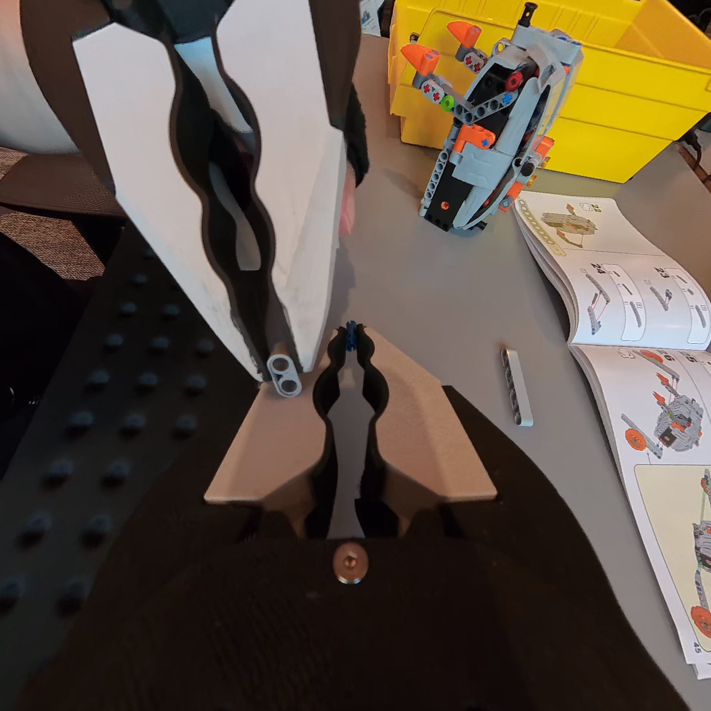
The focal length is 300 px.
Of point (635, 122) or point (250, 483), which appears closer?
point (250, 483)

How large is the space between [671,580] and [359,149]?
0.873 ft

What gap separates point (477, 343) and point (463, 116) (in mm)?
149

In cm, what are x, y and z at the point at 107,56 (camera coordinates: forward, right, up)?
(7.8, -6.5, 7.8)

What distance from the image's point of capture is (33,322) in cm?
18.7

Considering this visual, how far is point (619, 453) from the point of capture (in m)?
0.189

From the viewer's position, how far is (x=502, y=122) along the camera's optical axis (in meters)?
0.192

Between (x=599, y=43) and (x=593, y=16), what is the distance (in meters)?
0.032

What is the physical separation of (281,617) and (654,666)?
0.054 meters

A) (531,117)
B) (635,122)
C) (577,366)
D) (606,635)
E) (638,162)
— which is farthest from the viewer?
(638,162)

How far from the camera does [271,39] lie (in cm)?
7.5

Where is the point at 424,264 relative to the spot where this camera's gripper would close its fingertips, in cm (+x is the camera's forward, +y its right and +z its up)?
(9.2, 5.9, 6.2)

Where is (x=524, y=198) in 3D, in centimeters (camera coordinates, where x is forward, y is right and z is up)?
(30.0, 17.0, 15.8)

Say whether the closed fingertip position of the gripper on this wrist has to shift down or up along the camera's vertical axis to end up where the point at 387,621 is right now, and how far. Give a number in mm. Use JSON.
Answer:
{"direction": "down", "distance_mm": 52}

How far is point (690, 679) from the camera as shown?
0.481 ft

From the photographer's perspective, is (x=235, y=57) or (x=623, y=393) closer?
(x=235, y=57)

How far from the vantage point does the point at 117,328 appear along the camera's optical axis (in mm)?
163

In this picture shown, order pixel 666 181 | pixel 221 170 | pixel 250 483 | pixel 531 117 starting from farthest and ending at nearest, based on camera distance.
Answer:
pixel 666 181 → pixel 531 117 → pixel 221 170 → pixel 250 483

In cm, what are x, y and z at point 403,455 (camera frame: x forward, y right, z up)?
(7.3, 1.2, -2.5)

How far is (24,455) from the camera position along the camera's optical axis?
13.2 cm

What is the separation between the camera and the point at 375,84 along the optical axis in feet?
1.204

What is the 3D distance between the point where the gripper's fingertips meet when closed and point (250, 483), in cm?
9.8

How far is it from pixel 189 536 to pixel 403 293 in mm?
203

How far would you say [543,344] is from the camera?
8.91 inches

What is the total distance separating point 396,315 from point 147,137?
16.7cm

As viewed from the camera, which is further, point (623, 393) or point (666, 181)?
point (666, 181)

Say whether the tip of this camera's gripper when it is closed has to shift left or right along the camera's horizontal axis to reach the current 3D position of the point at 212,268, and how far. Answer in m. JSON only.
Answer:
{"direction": "left", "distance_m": 0.036}
